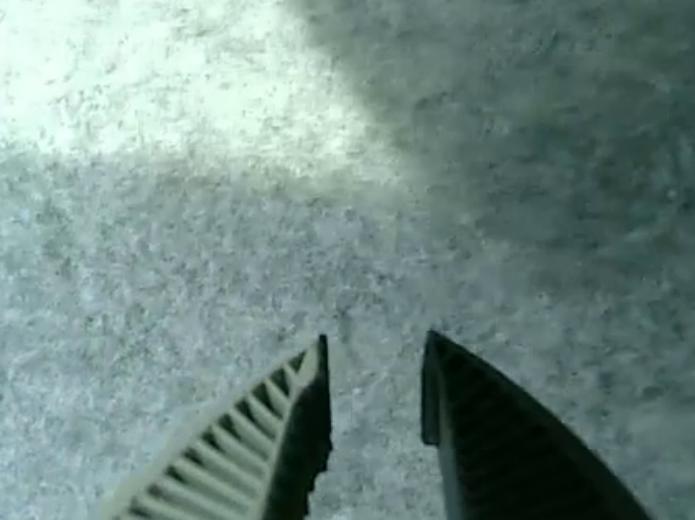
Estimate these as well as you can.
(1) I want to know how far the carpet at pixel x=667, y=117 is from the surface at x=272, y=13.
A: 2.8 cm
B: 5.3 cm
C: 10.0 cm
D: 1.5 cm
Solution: C
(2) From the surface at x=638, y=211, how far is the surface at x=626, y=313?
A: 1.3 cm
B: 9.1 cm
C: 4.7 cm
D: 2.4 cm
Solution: D
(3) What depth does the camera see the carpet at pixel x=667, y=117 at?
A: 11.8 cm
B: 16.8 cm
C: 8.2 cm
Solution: B
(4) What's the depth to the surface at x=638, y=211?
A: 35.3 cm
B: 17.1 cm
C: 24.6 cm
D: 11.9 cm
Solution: B
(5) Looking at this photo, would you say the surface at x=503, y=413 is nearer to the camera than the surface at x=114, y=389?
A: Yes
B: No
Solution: A
